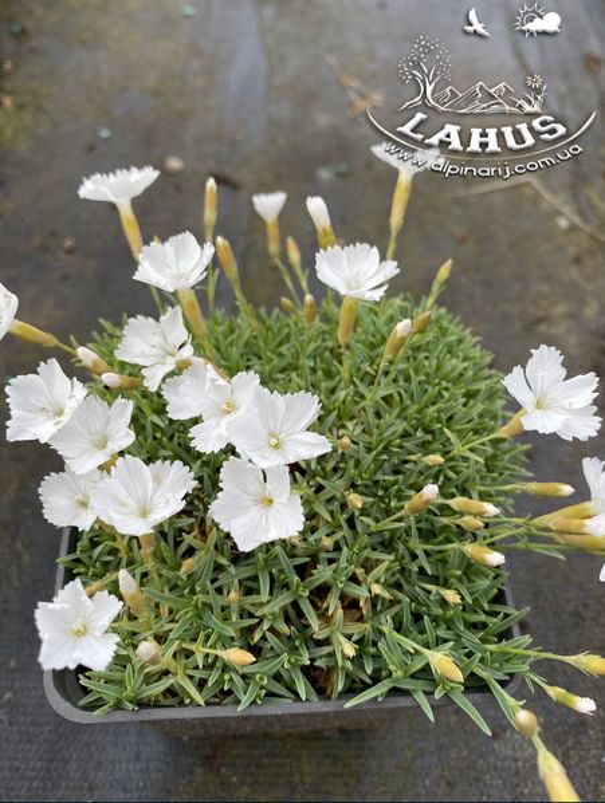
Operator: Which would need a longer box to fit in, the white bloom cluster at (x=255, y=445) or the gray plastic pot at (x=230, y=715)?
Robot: the gray plastic pot
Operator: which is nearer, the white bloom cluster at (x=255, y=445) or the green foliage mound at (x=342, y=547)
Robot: the white bloom cluster
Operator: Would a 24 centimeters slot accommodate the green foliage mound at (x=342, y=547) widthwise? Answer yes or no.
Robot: yes
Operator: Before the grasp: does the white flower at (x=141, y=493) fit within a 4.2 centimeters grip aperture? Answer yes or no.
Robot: yes
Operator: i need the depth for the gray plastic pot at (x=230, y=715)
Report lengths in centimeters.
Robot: 21.4 centimeters
